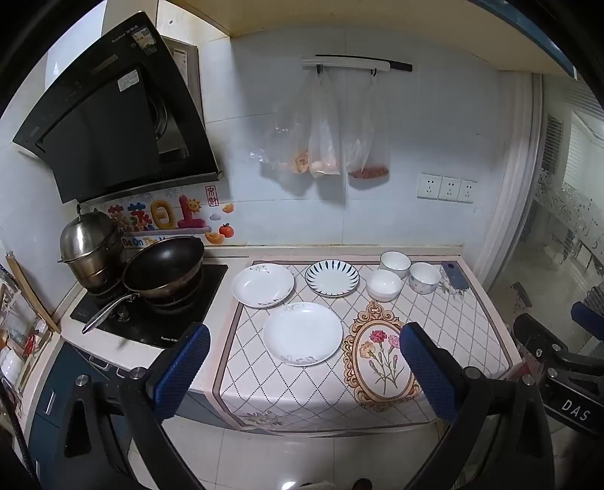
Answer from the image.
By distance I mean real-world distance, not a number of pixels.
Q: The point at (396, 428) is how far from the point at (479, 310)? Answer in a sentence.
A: The Euclidean distance from the point at (479, 310) to the point at (396, 428) measures 19.1 in.
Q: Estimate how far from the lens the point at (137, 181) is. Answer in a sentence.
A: From the viewpoint of this photo, the point at (137, 181) is 25.1 in away.
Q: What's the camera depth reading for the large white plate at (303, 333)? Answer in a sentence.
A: In this image, the depth of the large white plate at (303, 333) is roughly 23.6 in.
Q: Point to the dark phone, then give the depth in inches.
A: (455, 276), 29.1 in
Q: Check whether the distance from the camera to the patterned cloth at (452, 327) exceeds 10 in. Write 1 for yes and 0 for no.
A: 1
